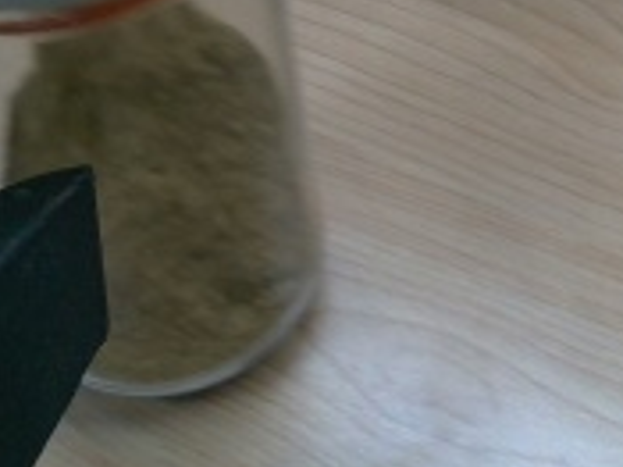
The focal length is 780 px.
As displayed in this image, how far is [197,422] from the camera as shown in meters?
0.15

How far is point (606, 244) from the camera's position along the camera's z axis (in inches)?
6.60

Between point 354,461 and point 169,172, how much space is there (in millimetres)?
68

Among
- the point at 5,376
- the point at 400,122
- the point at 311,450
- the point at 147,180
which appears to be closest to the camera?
the point at 5,376

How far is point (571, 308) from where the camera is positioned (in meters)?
0.16

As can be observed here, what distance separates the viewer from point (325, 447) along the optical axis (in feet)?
0.48

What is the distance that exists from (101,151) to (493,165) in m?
0.11

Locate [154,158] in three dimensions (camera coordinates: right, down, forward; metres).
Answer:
(-0.021, -0.010, 0.105)

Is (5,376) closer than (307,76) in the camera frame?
Yes

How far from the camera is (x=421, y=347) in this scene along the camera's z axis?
15.6cm

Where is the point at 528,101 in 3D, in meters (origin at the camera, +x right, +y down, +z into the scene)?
(0.055, -0.033, 0.191)

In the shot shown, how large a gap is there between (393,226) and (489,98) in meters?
0.05

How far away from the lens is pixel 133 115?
0.10 m

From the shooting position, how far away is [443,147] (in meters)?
0.18

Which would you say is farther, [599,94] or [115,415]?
[599,94]

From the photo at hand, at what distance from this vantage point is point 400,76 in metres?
0.20

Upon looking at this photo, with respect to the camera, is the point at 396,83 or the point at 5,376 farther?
the point at 396,83

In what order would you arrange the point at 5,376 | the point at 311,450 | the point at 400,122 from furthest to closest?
1. the point at 400,122
2. the point at 311,450
3. the point at 5,376

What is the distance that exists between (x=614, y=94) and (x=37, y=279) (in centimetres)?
15.7

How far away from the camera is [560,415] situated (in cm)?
14.8

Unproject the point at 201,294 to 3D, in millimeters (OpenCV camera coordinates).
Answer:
(-18, 10, 130)

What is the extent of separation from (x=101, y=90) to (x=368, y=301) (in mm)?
77
